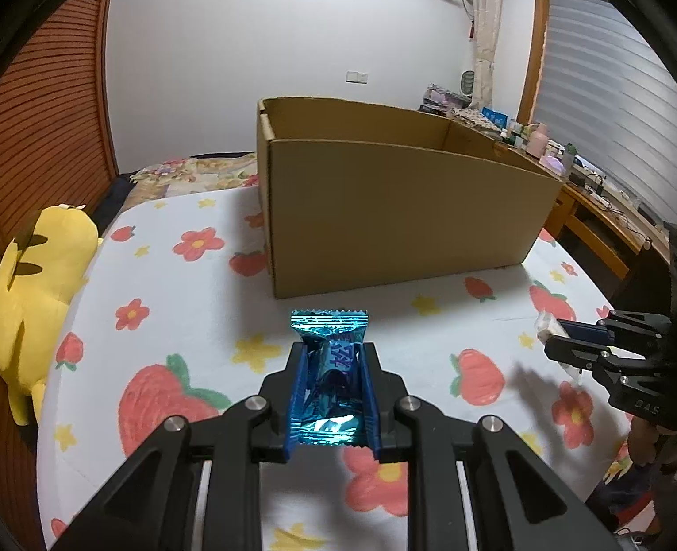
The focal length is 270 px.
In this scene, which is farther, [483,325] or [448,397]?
[483,325]

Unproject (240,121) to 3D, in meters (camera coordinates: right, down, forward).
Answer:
(-0.708, -1.123, 1.660)

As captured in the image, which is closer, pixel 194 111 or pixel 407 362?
pixel 407 362

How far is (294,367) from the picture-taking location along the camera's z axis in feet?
0.325

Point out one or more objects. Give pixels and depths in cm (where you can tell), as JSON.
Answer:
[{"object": "open cardboard box", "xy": [400, 209], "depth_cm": 18.0}, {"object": "yellow plush toy", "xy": [33, 289]}, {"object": "wooden desk", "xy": [608, 221]}, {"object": "round table", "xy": [183, 298], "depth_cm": 19.6}, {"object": "shiny teal snack packet", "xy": [332, 378], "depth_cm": 10.9}]

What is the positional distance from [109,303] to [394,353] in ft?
0.802

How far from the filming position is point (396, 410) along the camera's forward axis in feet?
0.248

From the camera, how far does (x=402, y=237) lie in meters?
0.199

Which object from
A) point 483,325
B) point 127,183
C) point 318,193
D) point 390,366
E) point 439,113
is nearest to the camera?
point 318,193

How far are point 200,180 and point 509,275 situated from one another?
109.7 cm

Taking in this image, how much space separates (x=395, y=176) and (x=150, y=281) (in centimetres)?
22.0

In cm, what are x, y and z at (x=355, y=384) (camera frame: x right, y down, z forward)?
(0.7, 4.5, 10.8)

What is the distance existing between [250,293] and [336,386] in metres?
0.128

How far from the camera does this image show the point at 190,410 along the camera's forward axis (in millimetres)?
132

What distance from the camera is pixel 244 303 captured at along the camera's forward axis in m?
0.202

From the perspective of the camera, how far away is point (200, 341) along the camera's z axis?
17.1cm

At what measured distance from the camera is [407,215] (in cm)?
18.5

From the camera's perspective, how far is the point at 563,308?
0.243 metres
